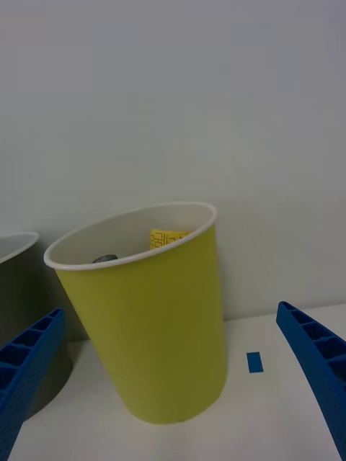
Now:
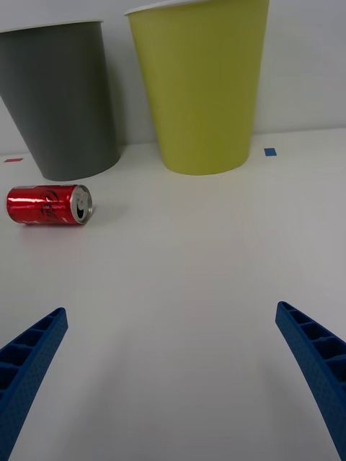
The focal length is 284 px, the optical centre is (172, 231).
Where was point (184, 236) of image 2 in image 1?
out of view
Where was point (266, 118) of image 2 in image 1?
[244, 301]
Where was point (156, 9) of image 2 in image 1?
[70, 269]
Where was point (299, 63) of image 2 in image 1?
[269, 246]
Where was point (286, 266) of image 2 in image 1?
out of view
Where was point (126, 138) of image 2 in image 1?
[85, 332]
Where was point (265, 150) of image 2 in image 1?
[248, 356]
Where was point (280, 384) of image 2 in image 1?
out of view
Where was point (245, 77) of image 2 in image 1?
[199, 314]
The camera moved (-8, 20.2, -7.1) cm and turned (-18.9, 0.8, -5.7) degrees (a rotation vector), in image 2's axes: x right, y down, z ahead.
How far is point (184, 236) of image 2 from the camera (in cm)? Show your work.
In image 1: out of view, so can't triangulate
Estimated depth ~ 33.8 cm
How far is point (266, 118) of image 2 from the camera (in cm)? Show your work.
In image 1: (244, 301)
Lens distortion: small
Without the rotation = (244, 301) rotated by (18.9, -0.8, 5.7) degrees = (235, 212)
Parallax in y = 212 - 118 = 94 px
Pixels from centre = 212 - 231 = -19 px
Depth = (focal length * move down - pixels from centre * move ahead) / parallax = (284 * 20.2 - (-19) * (-7.1)) / 94 = (5736.8 - 134.9) / 94 = 5601.9 / 94 = 59.6 cm
